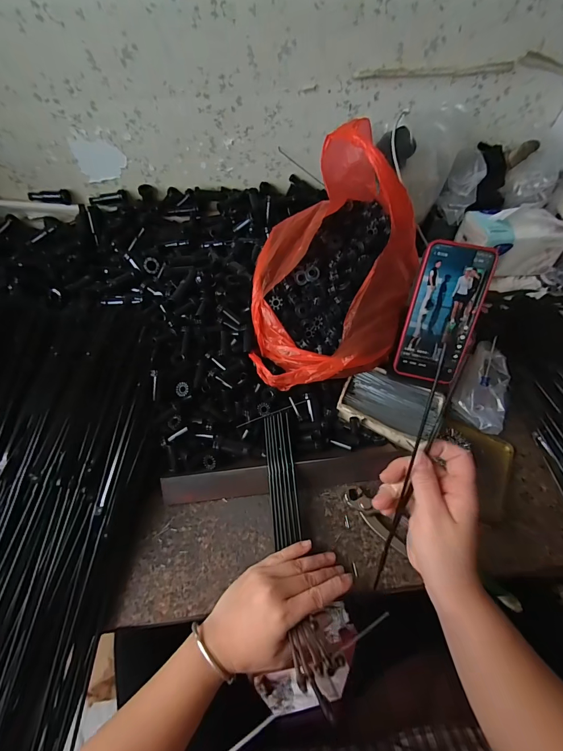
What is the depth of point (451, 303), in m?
0.401
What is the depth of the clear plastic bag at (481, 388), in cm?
46.2
